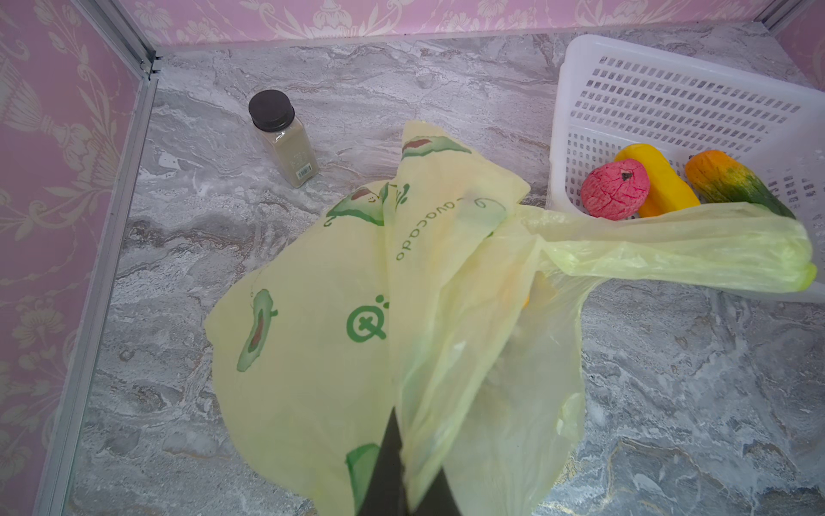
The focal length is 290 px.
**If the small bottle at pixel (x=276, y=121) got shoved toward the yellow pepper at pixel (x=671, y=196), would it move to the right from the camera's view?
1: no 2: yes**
2: yes

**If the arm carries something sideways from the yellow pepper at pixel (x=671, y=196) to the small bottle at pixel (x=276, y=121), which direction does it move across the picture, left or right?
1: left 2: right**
1: left

